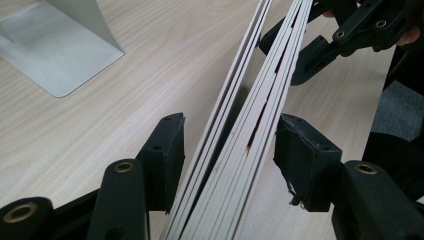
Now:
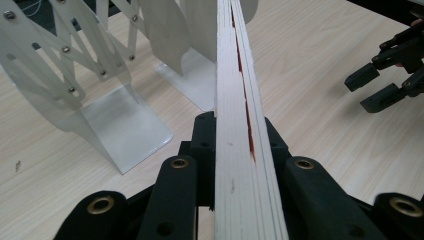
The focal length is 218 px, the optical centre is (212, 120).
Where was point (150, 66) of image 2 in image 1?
out of view
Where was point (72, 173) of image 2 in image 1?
out of view
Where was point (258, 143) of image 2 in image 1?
moved
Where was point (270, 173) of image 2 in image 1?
moved
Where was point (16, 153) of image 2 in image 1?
out of view
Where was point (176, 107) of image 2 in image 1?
[3, 94]
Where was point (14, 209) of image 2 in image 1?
out of view
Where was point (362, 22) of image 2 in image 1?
out of view
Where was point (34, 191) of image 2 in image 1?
out of view
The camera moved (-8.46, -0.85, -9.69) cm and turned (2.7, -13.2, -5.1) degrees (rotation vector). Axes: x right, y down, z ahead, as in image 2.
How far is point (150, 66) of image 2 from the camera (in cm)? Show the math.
In image 1: out of view, so can't triangulate
Depth ≈ 38.5 cm
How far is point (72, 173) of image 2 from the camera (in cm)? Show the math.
In image 1: out of view, so can't triangulate
Depth ≈ 28.0 cm
